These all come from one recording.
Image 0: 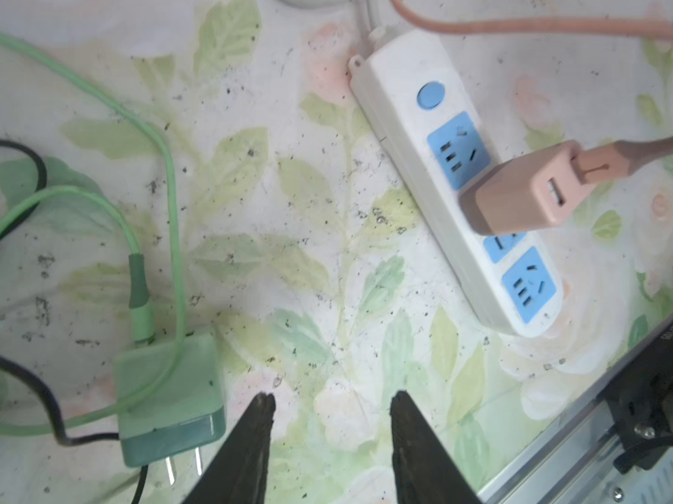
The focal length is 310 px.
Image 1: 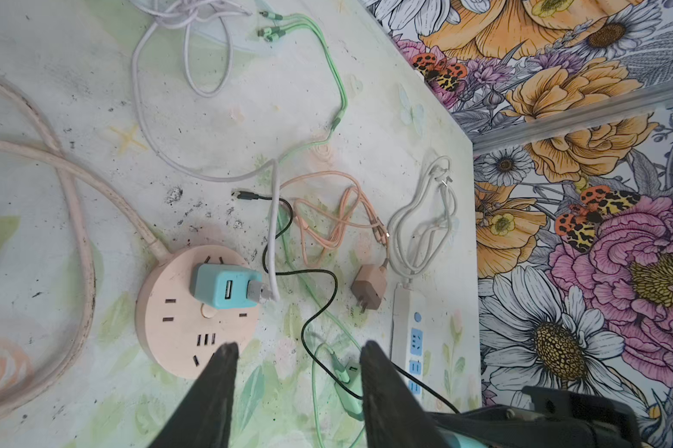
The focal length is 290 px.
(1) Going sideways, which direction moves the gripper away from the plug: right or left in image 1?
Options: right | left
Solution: right
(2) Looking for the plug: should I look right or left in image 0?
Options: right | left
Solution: right
